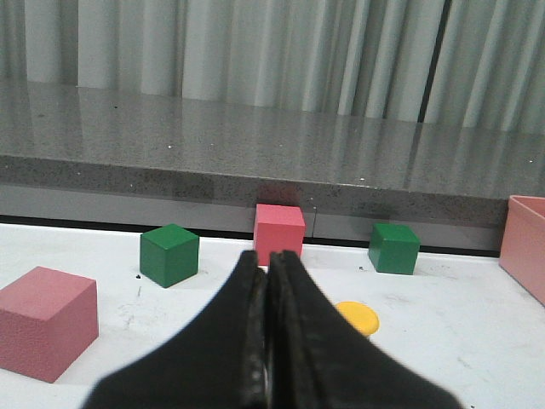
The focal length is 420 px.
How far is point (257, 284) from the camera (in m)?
0.10
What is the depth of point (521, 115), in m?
1.25
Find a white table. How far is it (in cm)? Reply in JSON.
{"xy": [444, 340], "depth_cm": 42.6}
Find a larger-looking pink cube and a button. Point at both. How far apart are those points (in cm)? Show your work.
Larger-looking pink cube: pixel (45, 320), depth ≈ 30.6 cm
Button: pixel (358, 317), depth ≈ 31.8 cm
Gap in the image plane ≈ 23.0 cm
Depth gap = 31.8 - 30.6 = 1.2 cm
Straight-line distance = √(gap in the image plane² + depth gap²) = √(23.0² + 1.2²) = 23.0 cm
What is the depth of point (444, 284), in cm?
53.2
